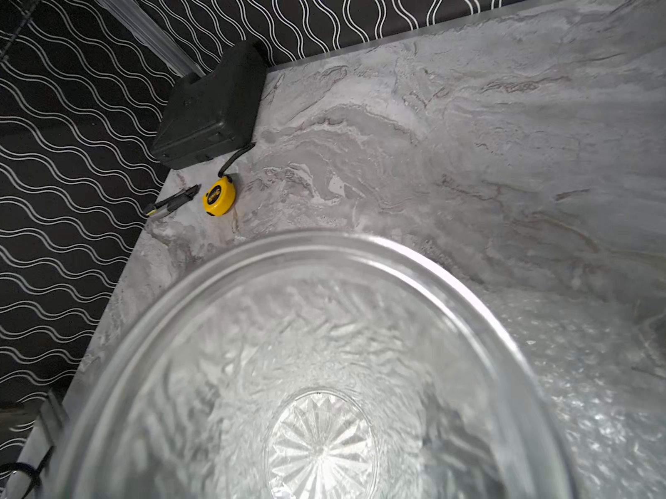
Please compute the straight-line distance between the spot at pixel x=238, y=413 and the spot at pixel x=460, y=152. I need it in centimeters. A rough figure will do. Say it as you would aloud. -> Thirty centimetres
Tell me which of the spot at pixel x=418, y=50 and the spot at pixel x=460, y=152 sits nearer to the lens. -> The spot at pixel x=460, y=152
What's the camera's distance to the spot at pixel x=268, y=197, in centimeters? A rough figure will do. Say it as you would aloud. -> Forty-three centimetres
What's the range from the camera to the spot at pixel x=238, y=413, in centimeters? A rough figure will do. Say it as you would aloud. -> Thirteen centimetres
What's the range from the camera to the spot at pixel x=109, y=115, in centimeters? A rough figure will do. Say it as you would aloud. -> Fifty-eight centimetres
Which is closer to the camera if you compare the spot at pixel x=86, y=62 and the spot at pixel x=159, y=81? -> The spot at pixel x=86, y=62
